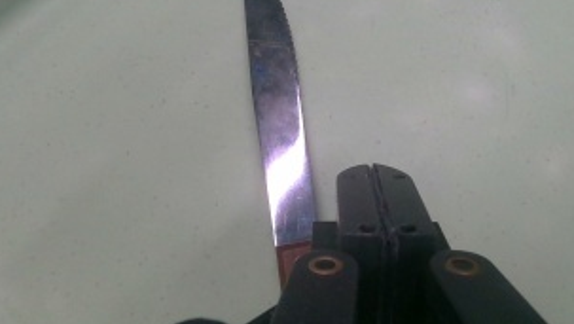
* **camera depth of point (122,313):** 11.6 cm
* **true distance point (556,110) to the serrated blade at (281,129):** 9.2 cm
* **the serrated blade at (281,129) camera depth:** 13.2 cm
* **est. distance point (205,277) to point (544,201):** 10.5 cm
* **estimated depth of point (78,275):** 12.1 cm
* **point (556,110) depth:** 12.9 cm
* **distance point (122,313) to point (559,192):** 13.4 cm
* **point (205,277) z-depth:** 11.8 cm
